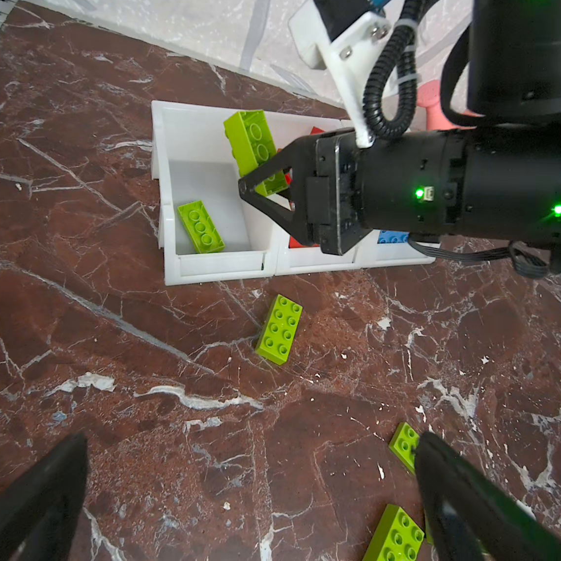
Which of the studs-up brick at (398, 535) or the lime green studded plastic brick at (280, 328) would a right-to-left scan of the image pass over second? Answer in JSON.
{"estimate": "the lime green studded plastic brick"}

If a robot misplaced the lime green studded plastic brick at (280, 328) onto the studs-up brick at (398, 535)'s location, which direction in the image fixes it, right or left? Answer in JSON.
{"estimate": "left"}

